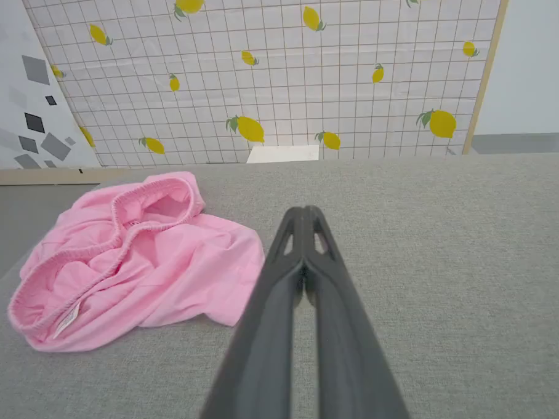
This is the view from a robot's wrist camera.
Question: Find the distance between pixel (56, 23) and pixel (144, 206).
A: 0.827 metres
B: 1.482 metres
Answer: A

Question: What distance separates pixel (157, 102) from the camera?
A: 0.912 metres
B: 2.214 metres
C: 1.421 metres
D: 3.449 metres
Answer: A

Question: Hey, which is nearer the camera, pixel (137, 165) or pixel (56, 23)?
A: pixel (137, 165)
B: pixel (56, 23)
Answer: B

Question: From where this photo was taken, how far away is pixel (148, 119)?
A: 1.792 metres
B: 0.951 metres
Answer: B

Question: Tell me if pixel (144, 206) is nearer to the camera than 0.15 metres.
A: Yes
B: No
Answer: B

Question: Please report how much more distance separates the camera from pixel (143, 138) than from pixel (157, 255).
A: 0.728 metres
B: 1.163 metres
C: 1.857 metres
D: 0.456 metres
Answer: A

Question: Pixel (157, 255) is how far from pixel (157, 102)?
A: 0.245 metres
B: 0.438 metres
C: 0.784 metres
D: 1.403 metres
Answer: C

